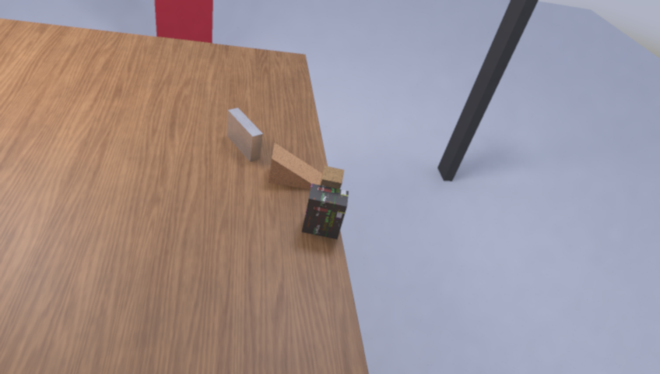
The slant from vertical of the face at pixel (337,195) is 90°.
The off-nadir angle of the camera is 50°.
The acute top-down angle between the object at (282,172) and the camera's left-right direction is 1°.
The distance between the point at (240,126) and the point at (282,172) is 7 inches.
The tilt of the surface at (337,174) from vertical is 72°.
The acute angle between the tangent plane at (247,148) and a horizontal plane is 90°.
